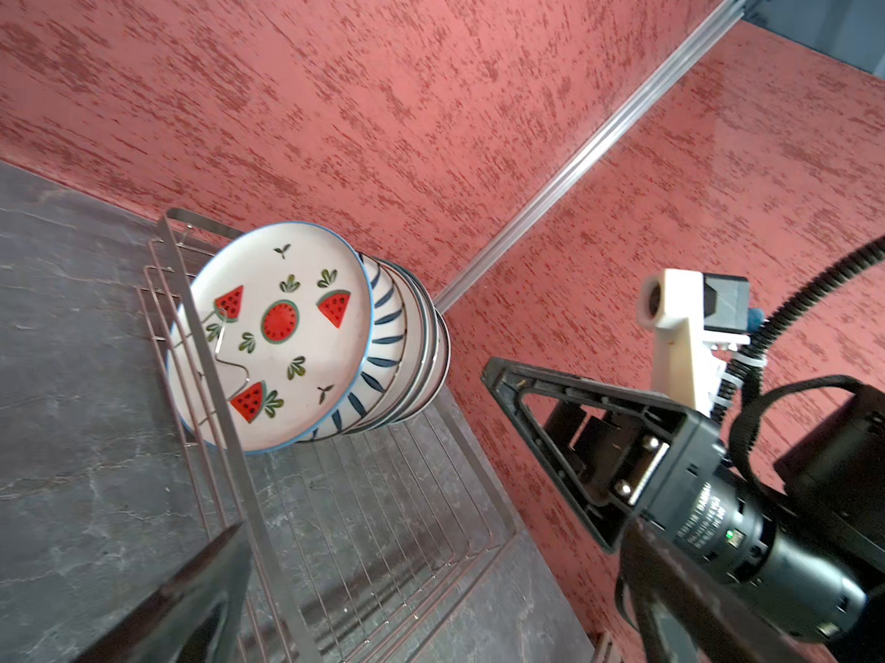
tool tip to the plate located at column 283, row 300, distance please
[A] 31.2 centimeters
[B] 48.4 centimeters
A
In which direction and by how much should the end effector translate sideways to align with the rack located at column 383, row 526?
[A] 6.0 centimeters left
[B] 6.0 centimeters right
A
how far do I still have to push forward to be even with the rack located at column 383, row 526
[A] 24.1 centimeters
[B] 12.5 centimeters
A
